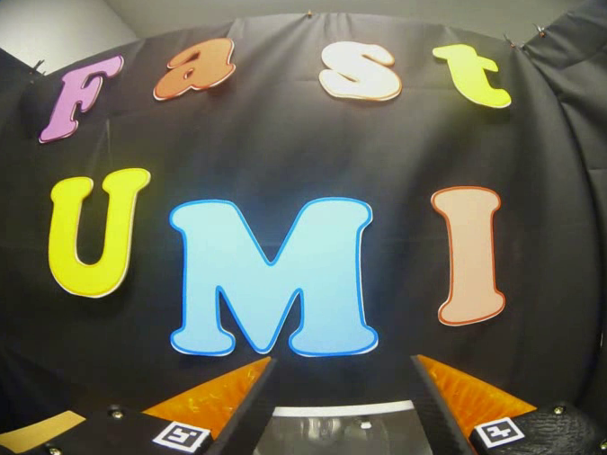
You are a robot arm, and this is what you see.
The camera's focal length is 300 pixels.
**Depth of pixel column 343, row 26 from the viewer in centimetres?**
approx. 62.7 cm

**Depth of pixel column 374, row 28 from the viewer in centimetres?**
approx. 61.9 cm

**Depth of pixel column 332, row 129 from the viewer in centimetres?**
approx. 53.3 cm

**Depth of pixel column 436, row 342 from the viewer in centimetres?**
approx. 43.0 cm

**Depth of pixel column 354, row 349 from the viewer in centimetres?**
approx. 42.8 cm

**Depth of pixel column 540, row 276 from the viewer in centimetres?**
approx. 43.3 cm

